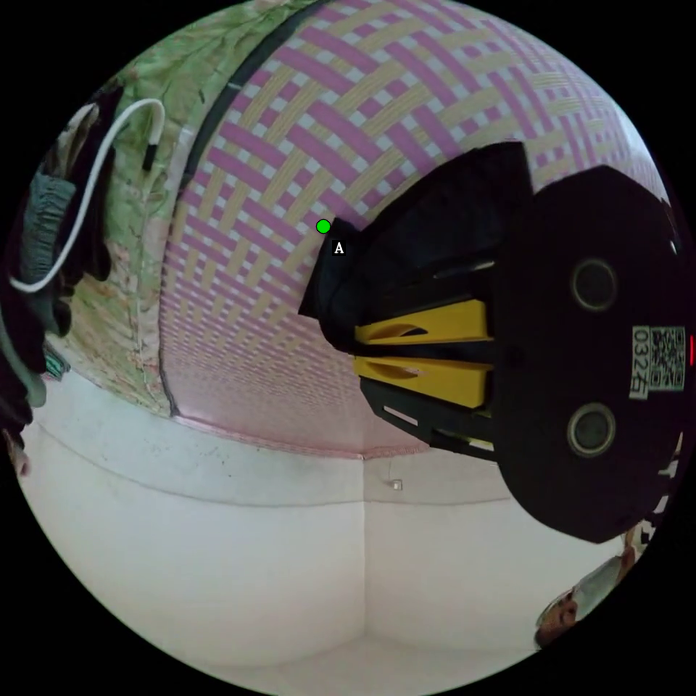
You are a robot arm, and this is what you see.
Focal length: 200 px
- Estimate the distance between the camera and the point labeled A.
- about 0.154 m
